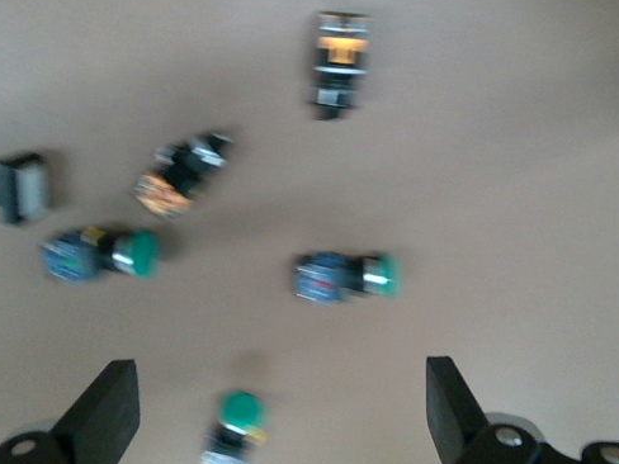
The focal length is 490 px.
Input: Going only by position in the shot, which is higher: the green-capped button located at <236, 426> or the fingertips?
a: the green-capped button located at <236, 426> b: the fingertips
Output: b
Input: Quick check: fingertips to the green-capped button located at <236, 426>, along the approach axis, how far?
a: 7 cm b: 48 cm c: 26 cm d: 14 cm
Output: c
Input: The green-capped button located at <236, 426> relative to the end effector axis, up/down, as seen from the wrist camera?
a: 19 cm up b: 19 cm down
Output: b
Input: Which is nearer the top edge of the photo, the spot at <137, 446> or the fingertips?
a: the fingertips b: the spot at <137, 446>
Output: a
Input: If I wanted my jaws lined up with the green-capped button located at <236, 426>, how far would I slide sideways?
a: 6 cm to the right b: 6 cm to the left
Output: b
